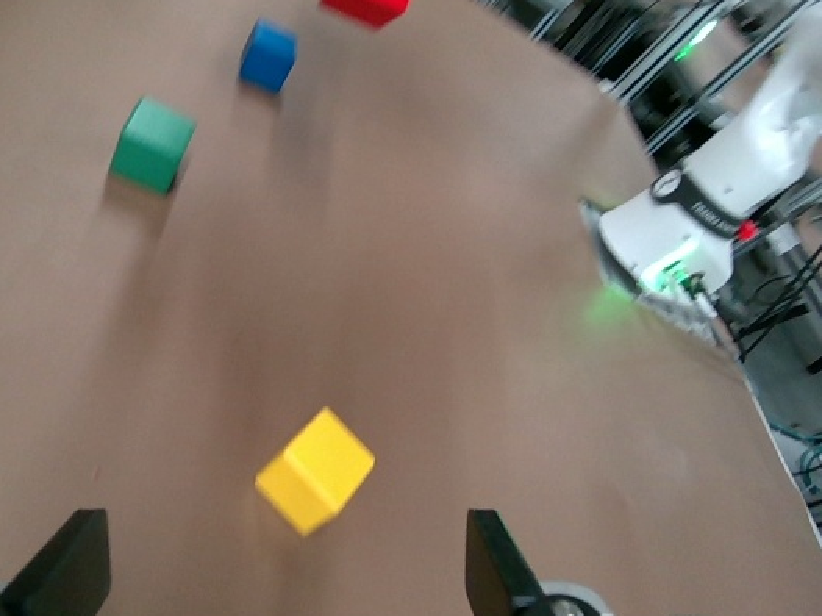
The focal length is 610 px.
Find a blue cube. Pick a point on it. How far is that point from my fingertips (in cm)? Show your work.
Where the fingertips would meet: at (290, 522), depth ≈ 16.4 cm
Blue cube: at (269, 52), depth ≈ 65.7 cm
Ahead = object depth - fingertip depth = 65.7 - 16.4 = 49.3 cm
Right of the fingertips ≈ -5.4 cm
Down from the fingertips ≈ -32.4 cm
Distance = √(ahead² + right² + down²) = √(49.3² + (-5.4)² + (-32.4)²) = 59.2 cm
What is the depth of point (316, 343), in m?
0.511
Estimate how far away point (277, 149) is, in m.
0.649
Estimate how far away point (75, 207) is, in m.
0.469
